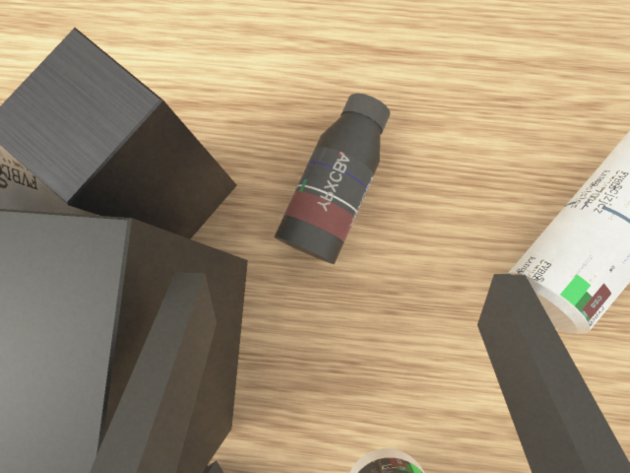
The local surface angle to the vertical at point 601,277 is 81°.
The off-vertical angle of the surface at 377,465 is 0°.
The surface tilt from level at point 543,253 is 62°.
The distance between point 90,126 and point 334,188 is 0.133 m.
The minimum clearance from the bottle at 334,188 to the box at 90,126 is 0.043 m.
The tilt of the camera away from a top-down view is 7°.
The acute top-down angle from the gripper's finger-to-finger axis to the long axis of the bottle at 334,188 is 66°.
